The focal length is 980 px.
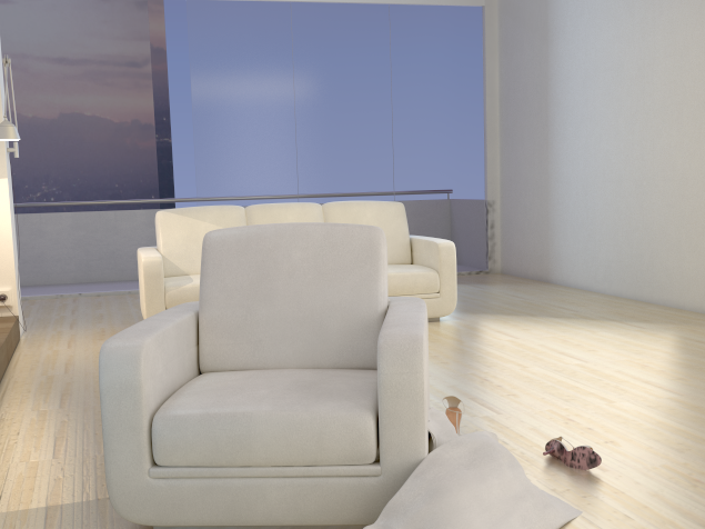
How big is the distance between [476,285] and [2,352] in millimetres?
4973

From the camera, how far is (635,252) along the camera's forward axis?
306 inches

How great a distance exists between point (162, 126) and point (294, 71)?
7822 mm

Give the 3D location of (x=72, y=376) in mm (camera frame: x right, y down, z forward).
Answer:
(-1512, 605, 5343)

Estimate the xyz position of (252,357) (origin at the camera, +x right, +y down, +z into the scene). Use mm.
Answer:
(-331, 308, 3262)

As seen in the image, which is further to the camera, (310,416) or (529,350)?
(529,350)

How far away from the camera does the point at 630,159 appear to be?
7.82m

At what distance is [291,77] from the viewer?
32.0ft

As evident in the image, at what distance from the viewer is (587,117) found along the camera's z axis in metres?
8.45

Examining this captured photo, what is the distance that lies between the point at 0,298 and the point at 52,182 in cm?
842

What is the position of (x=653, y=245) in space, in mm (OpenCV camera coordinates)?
(2314, -149, 7530)

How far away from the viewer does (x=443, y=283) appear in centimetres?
693

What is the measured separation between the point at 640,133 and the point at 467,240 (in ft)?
9.75

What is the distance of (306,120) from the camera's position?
982 cm

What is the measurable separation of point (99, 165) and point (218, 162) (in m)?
6.39

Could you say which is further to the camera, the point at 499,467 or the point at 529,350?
the point at 529,350

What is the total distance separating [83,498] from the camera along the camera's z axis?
3.19m

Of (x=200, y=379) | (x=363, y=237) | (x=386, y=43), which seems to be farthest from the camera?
(x=386, y=43)

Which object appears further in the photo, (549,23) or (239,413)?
(549,23)

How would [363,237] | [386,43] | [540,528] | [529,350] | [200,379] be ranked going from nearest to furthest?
[540,528]
[200,379]
[363,237]
[529,350]
[386,43]

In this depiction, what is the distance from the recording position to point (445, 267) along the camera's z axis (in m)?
6.93

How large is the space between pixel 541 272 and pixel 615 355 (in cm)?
407

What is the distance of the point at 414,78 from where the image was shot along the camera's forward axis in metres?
10.1
